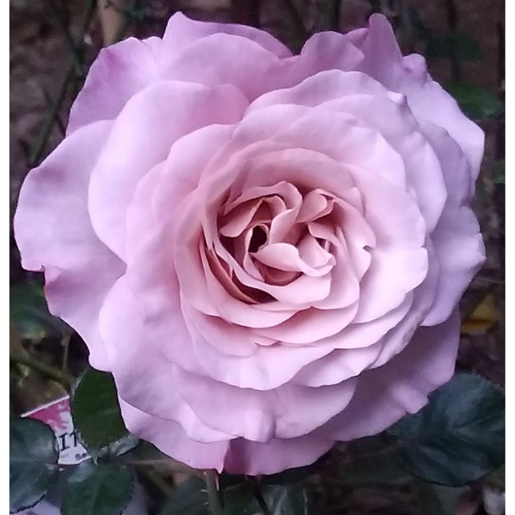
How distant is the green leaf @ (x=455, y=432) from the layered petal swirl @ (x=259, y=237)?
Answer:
9 cm
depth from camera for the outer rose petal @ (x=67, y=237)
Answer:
23 cm
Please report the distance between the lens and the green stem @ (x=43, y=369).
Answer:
31 cm
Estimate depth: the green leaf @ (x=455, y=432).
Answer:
30 cm
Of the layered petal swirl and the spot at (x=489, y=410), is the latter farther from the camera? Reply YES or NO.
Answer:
YES
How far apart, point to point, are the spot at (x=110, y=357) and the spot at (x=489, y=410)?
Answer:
12 cm
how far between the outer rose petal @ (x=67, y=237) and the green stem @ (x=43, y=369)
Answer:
9 cm
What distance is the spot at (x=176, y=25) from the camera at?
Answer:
23 cm
